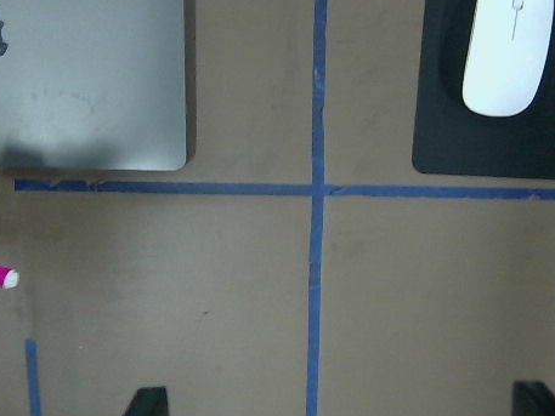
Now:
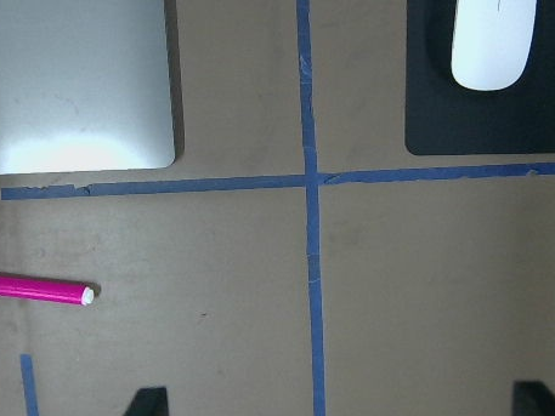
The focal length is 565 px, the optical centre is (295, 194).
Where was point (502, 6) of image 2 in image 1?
[516, 35]
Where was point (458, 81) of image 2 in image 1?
[468, 105]
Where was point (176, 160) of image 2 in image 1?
[187, 163]
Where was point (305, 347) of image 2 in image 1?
[301, 350]
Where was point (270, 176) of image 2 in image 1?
[277, 185]
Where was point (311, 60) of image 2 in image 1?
[325, 74]
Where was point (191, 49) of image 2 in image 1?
[208, 56]
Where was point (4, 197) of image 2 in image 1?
[17, 187]
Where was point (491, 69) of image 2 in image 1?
[501, 96]
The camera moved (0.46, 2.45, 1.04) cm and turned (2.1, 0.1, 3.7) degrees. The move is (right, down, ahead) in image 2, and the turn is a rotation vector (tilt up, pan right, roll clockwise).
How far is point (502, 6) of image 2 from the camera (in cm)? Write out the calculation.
Match in image 1: (516, 35)
Lens distortion: small
With the camera's turn undone = (516, 35) rotated by (-2.1, -0.1, -3.7) degrees = (503, 44)
Shift in y = 44 − 6 = 38 px
Pixels from centre = 44 − 194 = -150 px
Depth = (focal length × move down − pixels from centre × move ahead) ÷ shift = (565 × 2.45 − (-150) × 1.04) ÷ 38 = (1384.25 − (-156)) ÷ 38 = 1540.25 ÷ 38 = 40.5 cm
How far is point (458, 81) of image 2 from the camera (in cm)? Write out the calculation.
Match in image 1: (468, 105)
Lens distortion: small
With the camera's turn undone = (468, 105) rotated by (-2.1, -0.1, -3.7) degrees = (461, 115)
Shift in y = 115 − 81 = 34 px
Pixels from centre = 115 − 194 = -79 px
Depth = (focal length × move down − pixels from centre × move ahead) ÷ shift = (565 × 2.45 − (-79) × 1.04) ÷ 34 = (1384.25 − (-82.16)) ÷ 34 = 1466.41 ÷ 34 = 43.1 cm
